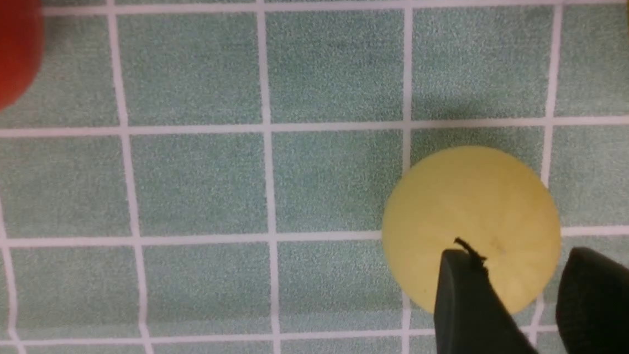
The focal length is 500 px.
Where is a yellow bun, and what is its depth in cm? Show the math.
Location: (472, 196)
Edge pixels: (382, 229), (559, 230)
Size in the image = √((559 − 382)² + (230 − 229)²) = 177 px
True size ≈ 5.3 cm
Distance from the camera = focal length × true size / size in the image = 500 × 5.3 / 177 = 15.0 cm
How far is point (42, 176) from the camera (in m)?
0.181
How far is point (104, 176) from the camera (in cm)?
18.1
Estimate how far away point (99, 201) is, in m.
0.183
